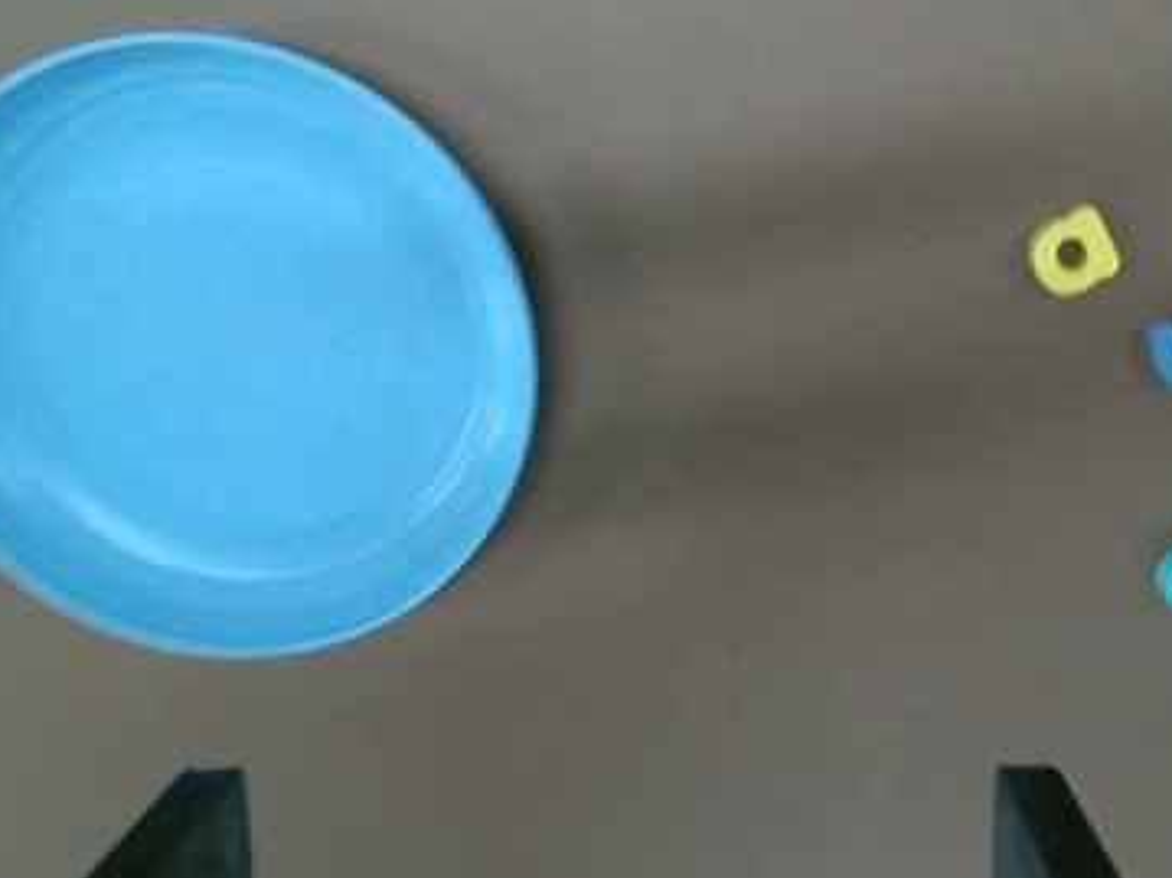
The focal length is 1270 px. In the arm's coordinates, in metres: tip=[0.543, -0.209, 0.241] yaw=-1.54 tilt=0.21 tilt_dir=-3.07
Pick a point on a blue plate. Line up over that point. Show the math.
Blue plate: pixel (207, 334)
Spot straight below the gripper: (663, 284)
Error right in the image ≈ -0.144 m
Error up in the image ≈ -0.012 m
Image right, in the arm's axes = (cos(yaw), sin(yaw)) = (cos(-1.54), sin(-1.54)) = (0.031, -1.000)
Image up, in the arm's axes = (-sin(yaw), cos(yaw)) = (1.000, 0.031)
Move = error right × image right + error up × image up = -0.144 × (0.031, -1.000) + (-0.012) × (1.000, 0.031) = (-0.016, 0.144) m
Target = tip + move = (0.543, -0.209) + (-0.016, 0.144) = (0.527, -0.065) m
Distance to move = √((-0.016)² + 0.144²) = 0.145 m
Already lined up (within 0.02 m)? 0.145 ≥ 0.02, so no
